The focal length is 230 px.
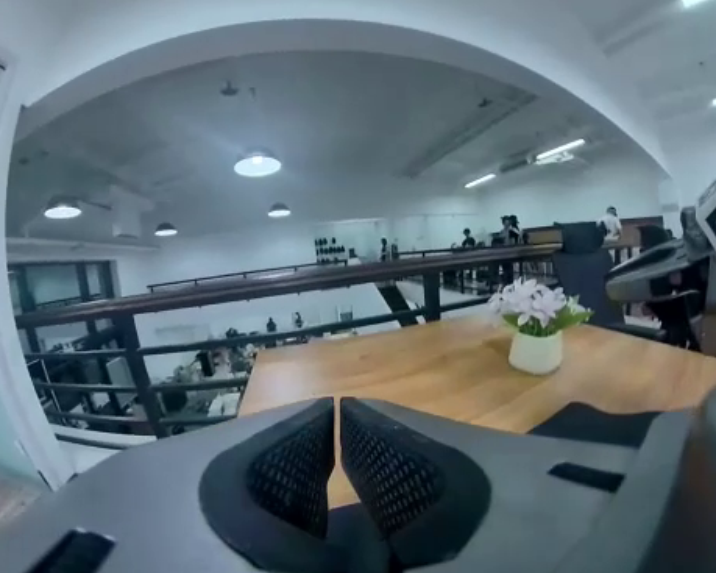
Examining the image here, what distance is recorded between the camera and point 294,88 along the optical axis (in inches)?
88.46

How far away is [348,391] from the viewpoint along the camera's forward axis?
46.4cm

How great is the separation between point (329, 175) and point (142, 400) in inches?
196.62

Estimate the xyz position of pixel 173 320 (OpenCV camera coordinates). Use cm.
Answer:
(-420.0, 81.6, 447.3)

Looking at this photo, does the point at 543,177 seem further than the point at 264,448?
Yes

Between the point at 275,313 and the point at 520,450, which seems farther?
the point at 275,313

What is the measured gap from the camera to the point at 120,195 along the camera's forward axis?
2645 mm

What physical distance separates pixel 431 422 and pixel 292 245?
5.63m

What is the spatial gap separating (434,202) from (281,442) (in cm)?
643.8

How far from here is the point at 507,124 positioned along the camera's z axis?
318.2cm

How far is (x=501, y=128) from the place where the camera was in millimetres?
3331

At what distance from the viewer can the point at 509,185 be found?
5.14m

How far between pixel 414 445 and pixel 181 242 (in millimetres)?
6011

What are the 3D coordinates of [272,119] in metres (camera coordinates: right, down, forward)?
(-1.141, -2.314, 2.705)

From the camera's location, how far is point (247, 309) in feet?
17.11

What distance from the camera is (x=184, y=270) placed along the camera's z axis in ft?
15.48

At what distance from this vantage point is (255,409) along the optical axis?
0.40 meters

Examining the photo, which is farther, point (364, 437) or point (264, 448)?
point (364, 437)

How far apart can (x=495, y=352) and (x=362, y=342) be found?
0.38 m

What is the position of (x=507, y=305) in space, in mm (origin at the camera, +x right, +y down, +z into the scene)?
(318, 40, 463)

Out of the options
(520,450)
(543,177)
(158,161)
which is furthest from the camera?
(543,177)

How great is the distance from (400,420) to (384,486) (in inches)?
1.04

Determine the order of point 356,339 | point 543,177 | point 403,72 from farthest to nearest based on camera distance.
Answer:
1. point 543,177
2. point 403,72
3. point 356,339
